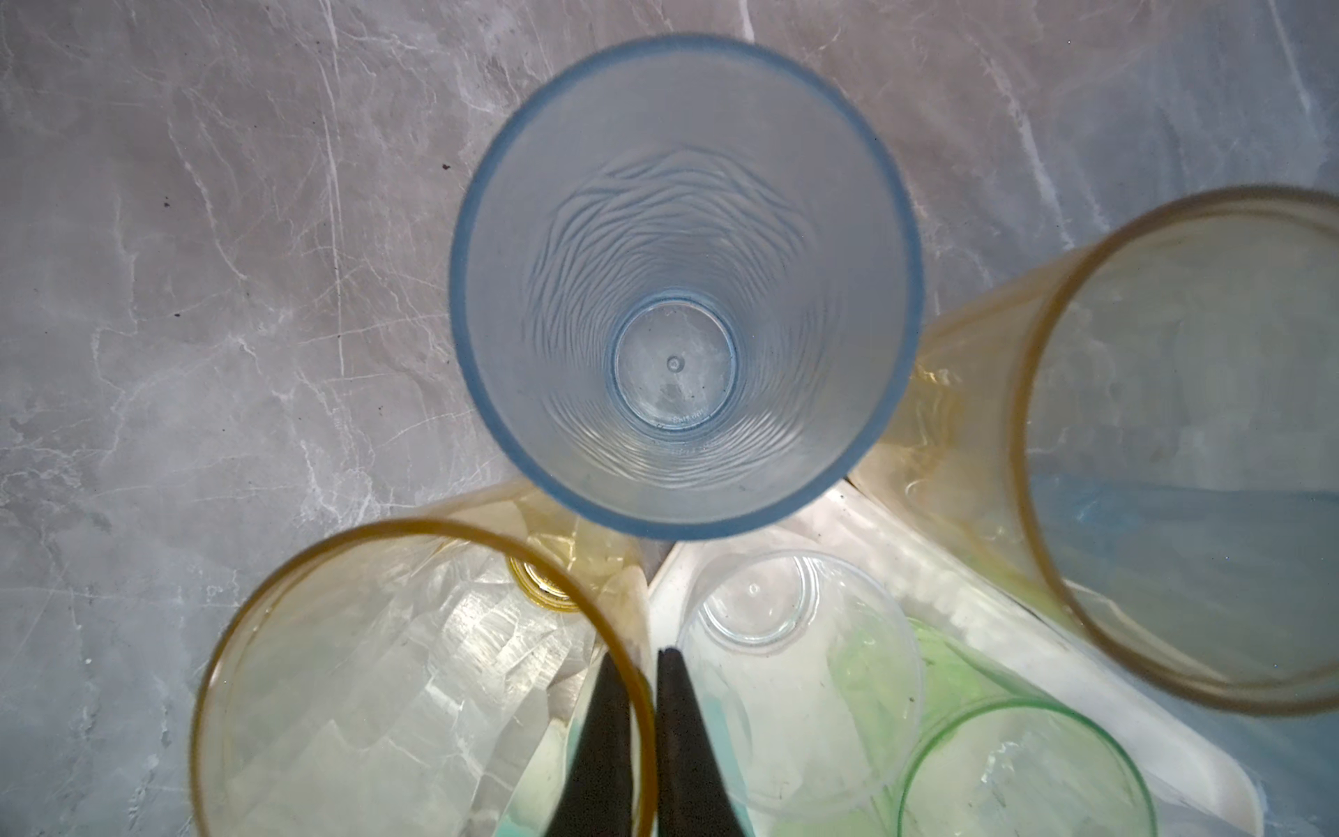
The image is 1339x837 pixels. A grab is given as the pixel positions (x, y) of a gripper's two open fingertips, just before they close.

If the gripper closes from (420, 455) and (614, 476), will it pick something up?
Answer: No

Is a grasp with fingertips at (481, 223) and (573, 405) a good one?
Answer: No

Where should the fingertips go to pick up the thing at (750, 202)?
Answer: [[632, 575], [642, 358]]

